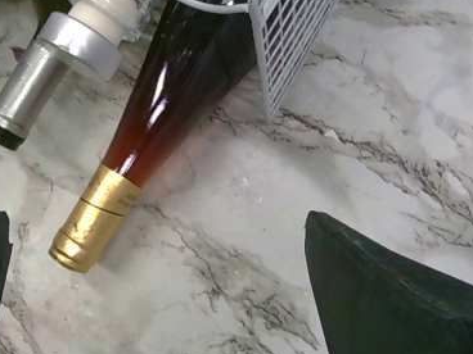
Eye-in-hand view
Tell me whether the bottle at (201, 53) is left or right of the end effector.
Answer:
right
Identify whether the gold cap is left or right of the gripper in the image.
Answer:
left
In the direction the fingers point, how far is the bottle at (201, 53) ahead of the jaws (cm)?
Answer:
15 cm
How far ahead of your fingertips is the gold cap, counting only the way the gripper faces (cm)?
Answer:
8 cm
